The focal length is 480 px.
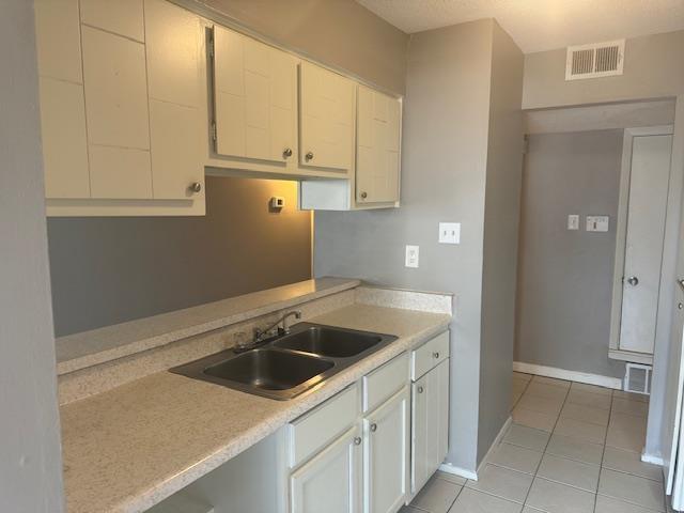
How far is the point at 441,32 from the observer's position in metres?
2.48

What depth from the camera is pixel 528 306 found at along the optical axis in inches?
160

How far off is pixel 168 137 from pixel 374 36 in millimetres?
1345

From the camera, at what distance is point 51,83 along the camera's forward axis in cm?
110

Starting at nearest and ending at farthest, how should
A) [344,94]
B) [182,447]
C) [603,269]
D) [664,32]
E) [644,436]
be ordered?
1. [182,447]
2. [344,94]
3. [664,32]
4. [644,436]
5. [603,269]

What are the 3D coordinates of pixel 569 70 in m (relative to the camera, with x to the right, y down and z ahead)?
(1.31, -1.07, 2.78)

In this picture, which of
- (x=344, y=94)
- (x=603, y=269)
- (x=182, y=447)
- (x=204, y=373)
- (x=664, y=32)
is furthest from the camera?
(x=603, y=269)

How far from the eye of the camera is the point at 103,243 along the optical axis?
3.16m

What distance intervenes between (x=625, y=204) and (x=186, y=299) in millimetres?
3352

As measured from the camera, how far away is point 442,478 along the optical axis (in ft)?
8.57

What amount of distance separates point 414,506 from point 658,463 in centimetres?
148

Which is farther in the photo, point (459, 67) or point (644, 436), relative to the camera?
point (644, 436)

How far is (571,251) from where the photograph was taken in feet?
12.6

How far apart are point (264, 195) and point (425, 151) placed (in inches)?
73.8

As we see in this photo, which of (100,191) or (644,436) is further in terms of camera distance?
(644,436)

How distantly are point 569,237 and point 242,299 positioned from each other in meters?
2.82

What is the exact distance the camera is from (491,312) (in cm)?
265

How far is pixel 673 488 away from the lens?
7.25 ft

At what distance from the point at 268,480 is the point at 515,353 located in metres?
3.25

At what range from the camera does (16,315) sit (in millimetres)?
561

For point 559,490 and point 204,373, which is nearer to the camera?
point 204,373

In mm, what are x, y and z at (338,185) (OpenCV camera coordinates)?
(-18, -338, 2295)

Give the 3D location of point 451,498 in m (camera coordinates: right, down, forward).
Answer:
(0.55, 1.22, 2.43)
